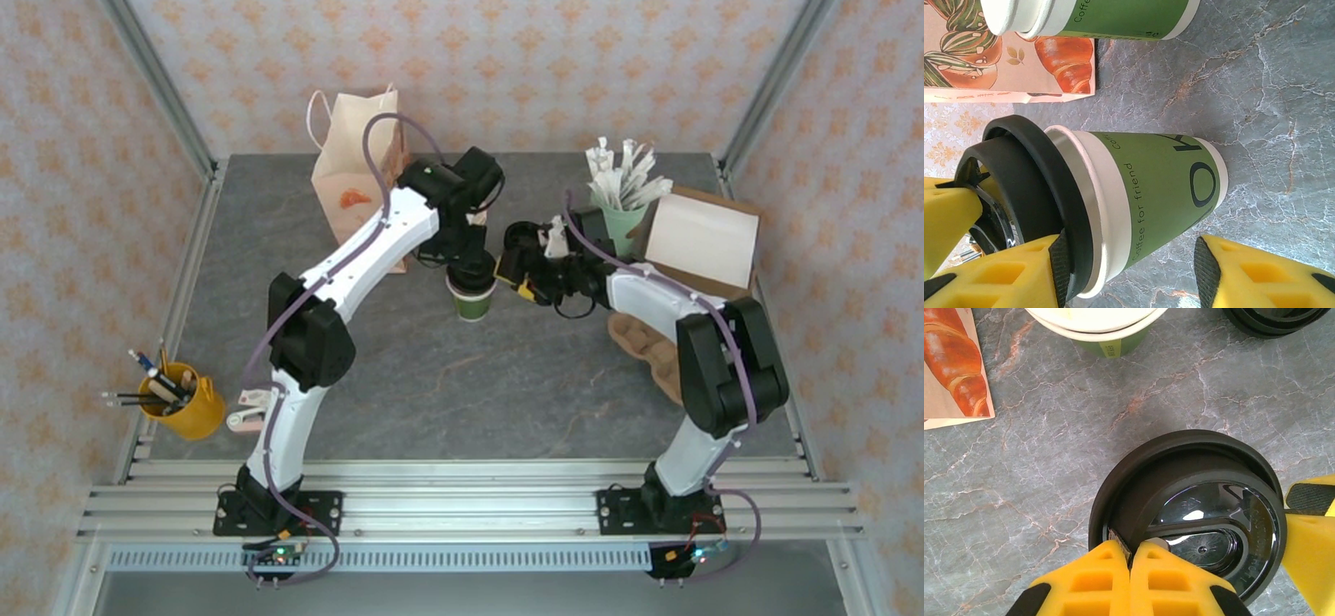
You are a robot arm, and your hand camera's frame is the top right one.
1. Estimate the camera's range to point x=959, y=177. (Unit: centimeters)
12.1
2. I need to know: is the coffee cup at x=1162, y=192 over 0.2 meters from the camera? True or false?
false
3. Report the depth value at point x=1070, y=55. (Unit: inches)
10.5
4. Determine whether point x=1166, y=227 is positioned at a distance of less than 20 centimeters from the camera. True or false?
true
